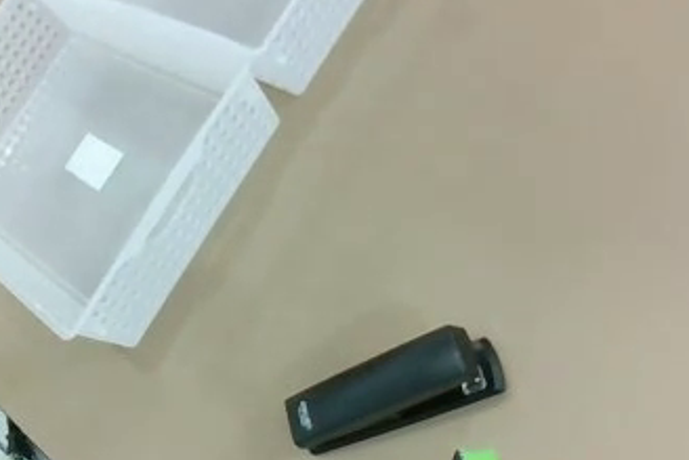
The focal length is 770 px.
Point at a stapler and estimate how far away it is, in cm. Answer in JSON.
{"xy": [395, 389], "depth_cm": 38.4}
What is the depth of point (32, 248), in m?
0.610
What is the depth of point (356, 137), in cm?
50.2
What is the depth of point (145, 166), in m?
0.578
